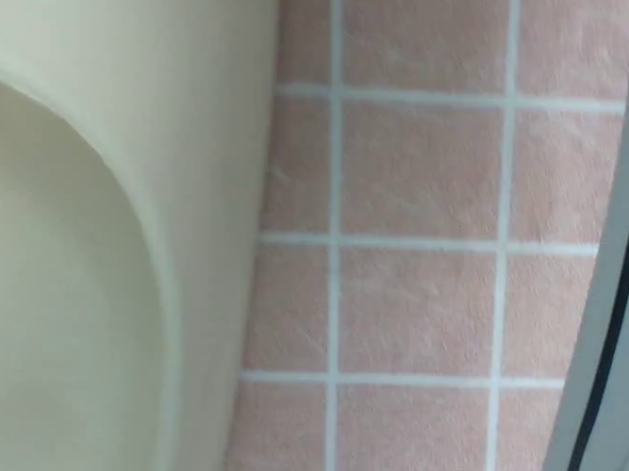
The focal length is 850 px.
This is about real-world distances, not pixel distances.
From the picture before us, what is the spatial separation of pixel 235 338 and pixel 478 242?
75 millimetres

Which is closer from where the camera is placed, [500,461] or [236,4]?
[236,4]

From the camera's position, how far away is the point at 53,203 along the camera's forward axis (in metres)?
0.231

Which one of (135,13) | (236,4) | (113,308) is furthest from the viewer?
(113,308)

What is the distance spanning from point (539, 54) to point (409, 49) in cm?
3.7

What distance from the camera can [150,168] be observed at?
182 mm

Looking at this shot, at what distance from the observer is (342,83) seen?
24.1 cm

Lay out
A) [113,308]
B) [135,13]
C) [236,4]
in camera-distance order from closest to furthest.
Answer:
[135,13], [236,4], [113,308]

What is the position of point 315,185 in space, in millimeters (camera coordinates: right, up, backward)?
(0, 14, -246)

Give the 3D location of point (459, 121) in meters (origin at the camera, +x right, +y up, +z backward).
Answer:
(0.041, 0.033, -0.242)

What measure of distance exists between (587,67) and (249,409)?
14.1 cm

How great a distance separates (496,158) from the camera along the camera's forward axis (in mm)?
243

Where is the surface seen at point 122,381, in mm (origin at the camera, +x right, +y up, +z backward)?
(-52, -40, -238)

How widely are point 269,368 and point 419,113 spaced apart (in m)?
0.087

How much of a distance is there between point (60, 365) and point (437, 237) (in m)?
0.110

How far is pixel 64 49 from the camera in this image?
0.166 meters

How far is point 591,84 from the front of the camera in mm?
239

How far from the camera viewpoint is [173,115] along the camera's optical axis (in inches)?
7.36

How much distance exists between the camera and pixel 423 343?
0.253m

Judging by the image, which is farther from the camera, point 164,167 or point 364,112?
point 364,112

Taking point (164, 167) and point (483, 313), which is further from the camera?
point (483, 313)

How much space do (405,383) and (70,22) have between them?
14.2 cm

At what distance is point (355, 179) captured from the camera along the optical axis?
0.806 feet
